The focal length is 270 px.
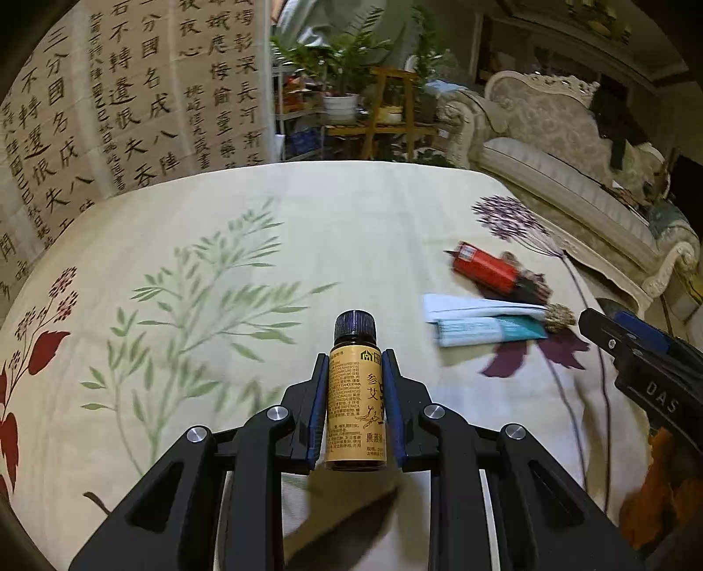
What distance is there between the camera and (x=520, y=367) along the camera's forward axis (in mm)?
147

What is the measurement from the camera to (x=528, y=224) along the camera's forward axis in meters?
0.27

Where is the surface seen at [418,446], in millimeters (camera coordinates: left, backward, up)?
(-18, -66, -43)

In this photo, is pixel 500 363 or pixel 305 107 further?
pixel 305 107

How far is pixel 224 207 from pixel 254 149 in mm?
767

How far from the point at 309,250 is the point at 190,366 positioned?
0.13 metres

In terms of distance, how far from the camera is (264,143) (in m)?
0.86

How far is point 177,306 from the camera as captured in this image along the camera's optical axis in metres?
0.17

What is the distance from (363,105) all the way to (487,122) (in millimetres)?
770

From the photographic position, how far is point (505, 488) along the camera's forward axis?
5.0cm

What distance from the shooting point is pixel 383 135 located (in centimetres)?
112.1

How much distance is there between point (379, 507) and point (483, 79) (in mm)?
4973

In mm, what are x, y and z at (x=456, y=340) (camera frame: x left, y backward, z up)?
(-60, -148, -26)

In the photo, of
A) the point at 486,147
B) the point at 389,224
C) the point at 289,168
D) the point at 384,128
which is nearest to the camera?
the point at 389,224

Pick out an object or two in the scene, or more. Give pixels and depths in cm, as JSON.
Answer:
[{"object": "small brown bottle", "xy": [354, 395], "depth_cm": 9.7}, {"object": "floral tablecloth", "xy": [219, 264], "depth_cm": 20.0}]

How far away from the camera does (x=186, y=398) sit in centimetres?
12.6

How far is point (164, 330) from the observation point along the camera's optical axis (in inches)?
6.05

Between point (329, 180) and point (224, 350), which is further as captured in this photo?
point (329, 180)
